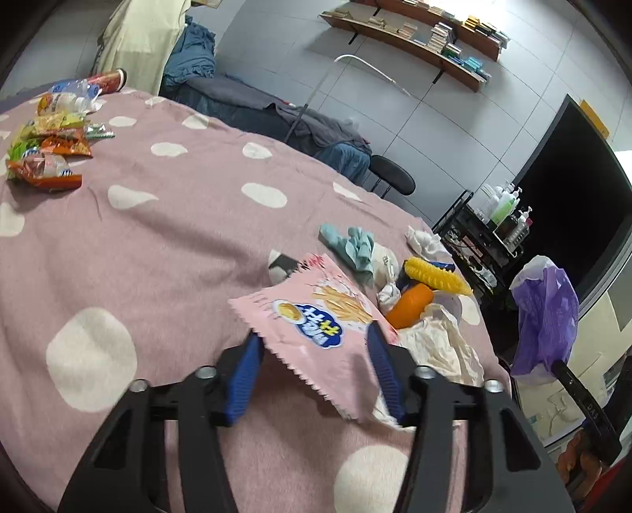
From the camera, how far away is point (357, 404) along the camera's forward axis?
11.1 centimetres

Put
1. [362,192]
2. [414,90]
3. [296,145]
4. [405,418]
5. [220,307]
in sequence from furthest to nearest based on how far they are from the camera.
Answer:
1. [414,90]
2. [296,145]
3. [362,192]
4. [220,307]
5. [405,418]

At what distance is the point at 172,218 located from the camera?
187 millimetres

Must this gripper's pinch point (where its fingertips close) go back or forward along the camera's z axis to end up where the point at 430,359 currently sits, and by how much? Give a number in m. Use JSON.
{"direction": "forward", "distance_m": 0.061}

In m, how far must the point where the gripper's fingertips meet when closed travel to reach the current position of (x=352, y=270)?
0.157

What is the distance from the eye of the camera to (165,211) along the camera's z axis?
0.621ft

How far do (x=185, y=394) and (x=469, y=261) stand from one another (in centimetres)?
93.2

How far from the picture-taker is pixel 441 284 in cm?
26.0

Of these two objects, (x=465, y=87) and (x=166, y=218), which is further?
(x=465, y=87)

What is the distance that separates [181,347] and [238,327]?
45 millimetres

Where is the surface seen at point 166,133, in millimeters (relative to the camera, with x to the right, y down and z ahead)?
(-298, -260, 361)

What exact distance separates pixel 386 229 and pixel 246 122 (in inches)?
36.63

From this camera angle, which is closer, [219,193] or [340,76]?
[219,193]

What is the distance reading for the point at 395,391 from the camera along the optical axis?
0.241 ft

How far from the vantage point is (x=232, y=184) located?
1.044ft

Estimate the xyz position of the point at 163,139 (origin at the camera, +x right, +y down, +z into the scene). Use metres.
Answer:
(-0.287, -0.235, 0.341)

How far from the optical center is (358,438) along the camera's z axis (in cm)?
12.9

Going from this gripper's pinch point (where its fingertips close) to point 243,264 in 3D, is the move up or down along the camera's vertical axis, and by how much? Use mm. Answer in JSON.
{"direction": "up", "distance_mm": 35}

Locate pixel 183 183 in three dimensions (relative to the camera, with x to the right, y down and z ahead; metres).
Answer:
(-0.175, -0.106, 0.270)

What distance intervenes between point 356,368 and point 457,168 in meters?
1.468

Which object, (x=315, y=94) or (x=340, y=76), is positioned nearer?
(x=340, y=76)

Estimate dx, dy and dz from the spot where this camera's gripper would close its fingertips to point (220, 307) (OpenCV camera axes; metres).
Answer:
(-0.070, -0.003, 0.035)

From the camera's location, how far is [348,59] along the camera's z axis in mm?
1236

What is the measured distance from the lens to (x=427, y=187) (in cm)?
131.7

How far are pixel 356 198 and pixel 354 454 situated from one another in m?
0.421

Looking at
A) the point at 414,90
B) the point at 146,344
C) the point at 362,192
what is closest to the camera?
the point at 146,344

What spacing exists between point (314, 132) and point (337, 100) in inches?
32.25
